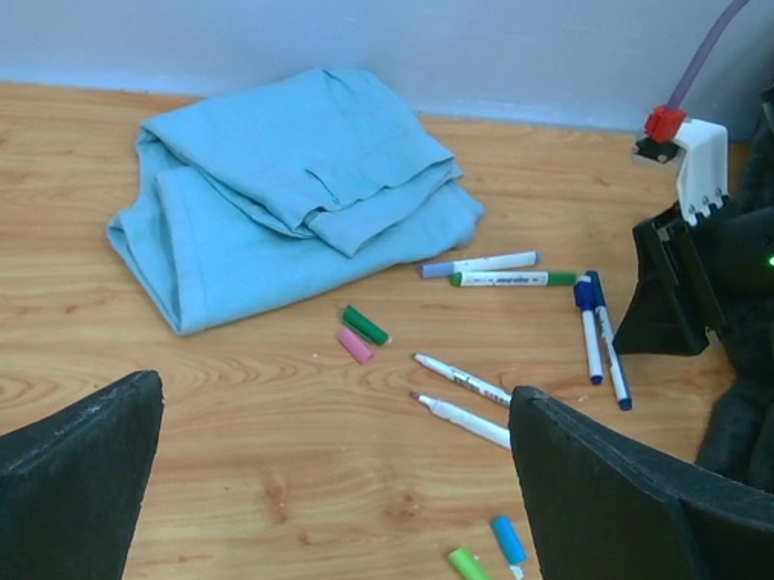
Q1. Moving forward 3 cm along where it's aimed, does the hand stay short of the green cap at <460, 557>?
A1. Yes.

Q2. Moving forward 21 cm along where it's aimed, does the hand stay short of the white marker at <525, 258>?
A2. Yes.

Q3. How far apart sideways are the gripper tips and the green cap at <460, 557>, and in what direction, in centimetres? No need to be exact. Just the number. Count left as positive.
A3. -8

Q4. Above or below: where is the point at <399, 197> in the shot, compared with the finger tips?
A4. Above.

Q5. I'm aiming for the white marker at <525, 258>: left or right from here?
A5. right

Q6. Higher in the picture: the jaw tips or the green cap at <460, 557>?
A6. The jaw tips.

